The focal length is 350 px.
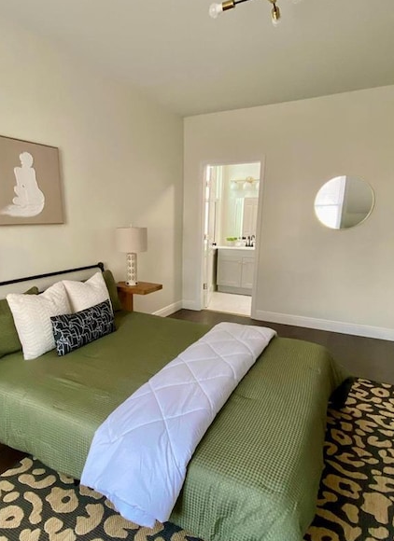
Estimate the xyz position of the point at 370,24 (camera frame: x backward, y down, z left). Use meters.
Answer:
(-2.72, -1.75, -1.21)

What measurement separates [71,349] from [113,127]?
7.84 feet

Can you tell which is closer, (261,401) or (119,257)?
(261,401)

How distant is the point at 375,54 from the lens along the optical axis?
10.5 feet

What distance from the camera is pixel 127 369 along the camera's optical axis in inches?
83.3

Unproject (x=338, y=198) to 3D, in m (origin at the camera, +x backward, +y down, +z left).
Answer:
(-4.35, -0.84, -1.64)

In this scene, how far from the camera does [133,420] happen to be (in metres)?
1.54

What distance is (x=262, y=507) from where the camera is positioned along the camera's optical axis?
1.25m

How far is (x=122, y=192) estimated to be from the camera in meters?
3.84

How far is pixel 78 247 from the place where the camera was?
3282mm

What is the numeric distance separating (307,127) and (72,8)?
9.69ft

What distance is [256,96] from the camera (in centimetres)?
418

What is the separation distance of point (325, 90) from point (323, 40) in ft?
4.11

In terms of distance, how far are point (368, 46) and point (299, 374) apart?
2.71 meters

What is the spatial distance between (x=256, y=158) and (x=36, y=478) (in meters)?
4.20

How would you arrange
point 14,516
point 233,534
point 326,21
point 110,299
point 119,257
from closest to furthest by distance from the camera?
point 233,534
point 14,516
point 326,21
point 110,299
point 119,257

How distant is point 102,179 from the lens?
351cm

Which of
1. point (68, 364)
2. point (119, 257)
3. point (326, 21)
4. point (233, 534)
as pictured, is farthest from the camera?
point (119, 257)

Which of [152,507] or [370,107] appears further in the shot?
[370,107]

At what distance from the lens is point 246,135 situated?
15.4ft

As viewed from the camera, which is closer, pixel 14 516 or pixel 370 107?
pixel 14 516

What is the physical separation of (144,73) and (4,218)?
1997mm

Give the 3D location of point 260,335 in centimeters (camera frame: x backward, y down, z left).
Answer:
(-254, 48, -44)
